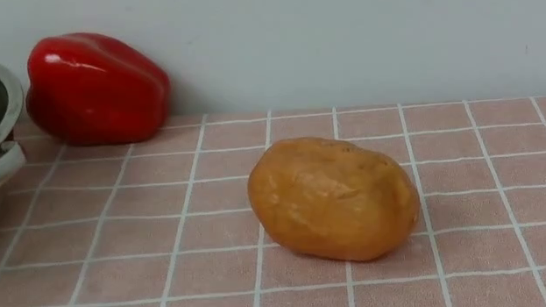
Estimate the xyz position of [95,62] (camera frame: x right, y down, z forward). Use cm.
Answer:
(-10.7, -5.5, 49.7)

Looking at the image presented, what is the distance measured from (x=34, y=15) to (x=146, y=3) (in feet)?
0.244

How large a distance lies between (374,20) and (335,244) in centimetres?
19.8

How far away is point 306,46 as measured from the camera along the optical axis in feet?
1.741

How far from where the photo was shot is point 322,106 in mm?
553

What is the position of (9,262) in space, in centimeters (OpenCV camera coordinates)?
(-13.4, 5.6, 41.9)

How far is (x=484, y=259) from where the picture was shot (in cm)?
38.0

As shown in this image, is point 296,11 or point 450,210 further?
point 296,11

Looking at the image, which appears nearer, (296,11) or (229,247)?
(229,247)

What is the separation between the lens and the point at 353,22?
518 millimetres

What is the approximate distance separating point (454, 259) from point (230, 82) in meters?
0.228

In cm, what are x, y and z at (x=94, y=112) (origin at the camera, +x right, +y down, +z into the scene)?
(-11.0, -2.5, 50.4)

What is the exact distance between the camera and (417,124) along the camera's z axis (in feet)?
1.661

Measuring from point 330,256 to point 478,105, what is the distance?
192mm

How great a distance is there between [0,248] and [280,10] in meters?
0.223

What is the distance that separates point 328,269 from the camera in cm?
38.6

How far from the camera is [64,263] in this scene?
41.4 cm

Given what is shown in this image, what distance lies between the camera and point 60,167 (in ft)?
1.653

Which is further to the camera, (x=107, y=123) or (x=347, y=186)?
(x=107, y=123)

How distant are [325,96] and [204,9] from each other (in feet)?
0.326

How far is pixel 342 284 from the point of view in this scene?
0.375 meters
